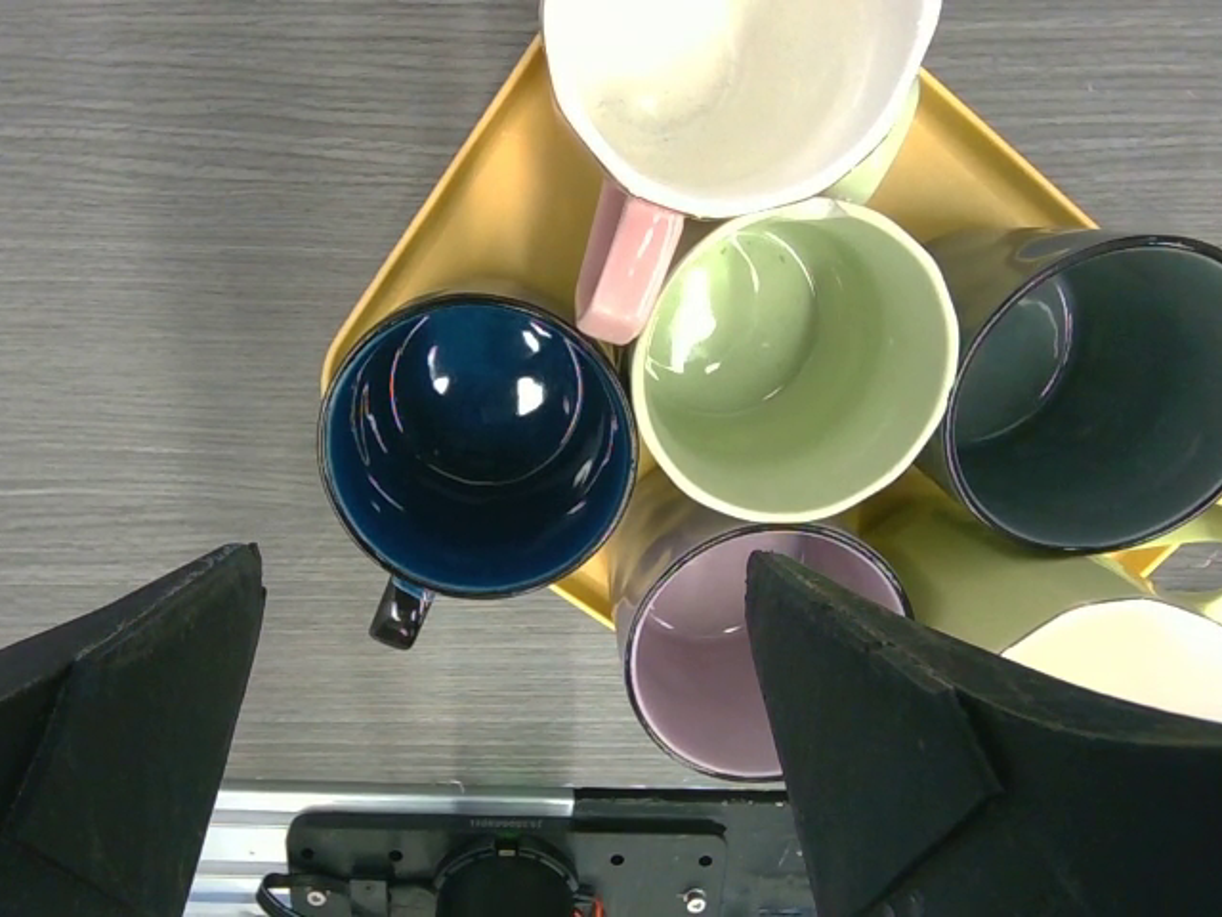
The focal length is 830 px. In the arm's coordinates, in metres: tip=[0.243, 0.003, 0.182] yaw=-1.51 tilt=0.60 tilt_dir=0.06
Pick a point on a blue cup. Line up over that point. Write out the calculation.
Blue cup: at (478, 415)
Going straight down, the gripper lands at: (507, 392)
Error right in the picture ≈ -0.011 m
Error up in the picture ≈ -0.008 m
Picture right, in the arm's axes = (cos(yaw), sin(yaw)) = (cos(-1.51), sin(-1.51)) = (0.061, -0.998)
Picture up, in the arm's axes = (-sin(yaw), cos(yaw)) = (0.998, 0.061)
Move = error right × picture right + error up × picture up = -0.011 × (0.061, -0.998) + (-0.008) × (0.998, 0.061) = (-0.009, 0.010) m
New position = tip + move = (0.243, 0.003) + (-0.009, 0.010) = (0.234, 0.013) m
Distance to move = √((-0.009)² + 0.010²) = 0.013 m
Lined up before moving (within 0.02 m)? 0.013 < 0.02, so yes
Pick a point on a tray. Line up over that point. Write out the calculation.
Tray: at (506, 211)
Going straight down, the gripper lands at: (507, 392)
Error right in the picture ≈ 0.000 m
Error up in the picture ≈ 0.064 m
Picture right, in the arm's axes = (cos(yaw), sin(yaw)) = (cos(-1.51), sin(-1.51)) = (0.061, -0.998)
Picture up, in the arm's axes = (-sin(yaw), cos(yaw)) = (0.998, 0.061)
Move = error right × picture right + error up × picture up = 0.000 × (0.061, -0.998) + 0.064 × (0.998, 0.061) = (0.064, 0.004) m
New position = tip + move = (0.243, 0.003) + (0.064, 0.004) = (0.307, 0.007) m
Distance to move = √(0.064² + 0.004²) = 0.064 m
Lined up before moving (within 0.02 m)? 0.064 ≥ 0.02, so no
